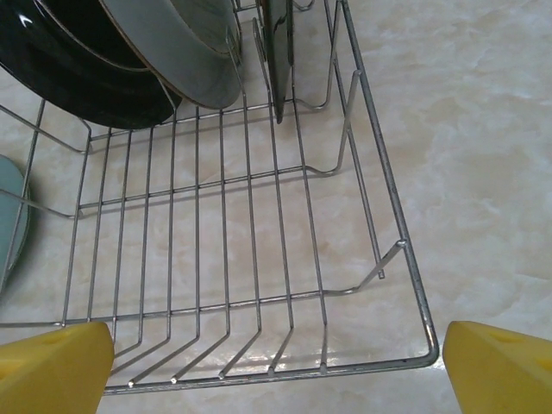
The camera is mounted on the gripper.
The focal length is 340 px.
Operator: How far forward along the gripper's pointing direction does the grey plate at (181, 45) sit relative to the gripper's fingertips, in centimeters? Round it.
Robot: about 23 centimeters
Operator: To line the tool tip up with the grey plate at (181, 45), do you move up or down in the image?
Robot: up
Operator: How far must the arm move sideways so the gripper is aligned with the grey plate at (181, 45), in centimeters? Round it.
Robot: left: 7 centimeters
